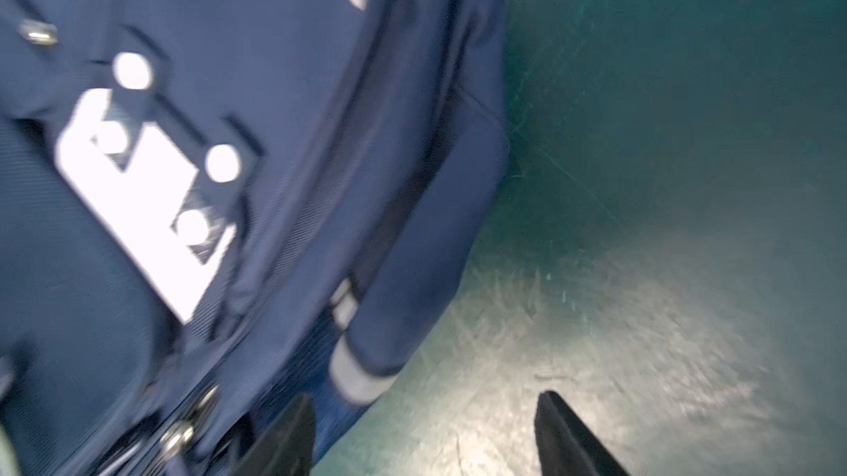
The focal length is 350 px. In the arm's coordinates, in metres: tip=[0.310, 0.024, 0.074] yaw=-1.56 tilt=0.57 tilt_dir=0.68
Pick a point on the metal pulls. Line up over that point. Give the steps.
Metal pulls: pixel (177, 434)
Where the gripper would land: (471, 349)
Error right in the image: about -0.121 m
Error up in the image: about -0.039 m
Image right, in the arm's axes = (cos(yaw), sin(yaw)) = (cos(-1.56), sin(-1.56)) = (0.011, -1.000)
Image up, in the arm's axes = (-sin(yaw), cos(yaw)) = (1.000, 0.011)
Move = error right * image right + error up * image up = -0.121 * (0.011, -1.000) + (-0.039) * (1.000, 0.011) = (-0.040, 0.121) m
Target = tip + move = (0.310, 0.024) + (-0.040, 0.121) = (0.270, 0.145) m
Distance to move = sqrt((-0.040)^2 + 0.121^2) = 0.127 m
Lined up before the move (within 0.02 m)? 0.127 >= 0.02, so no
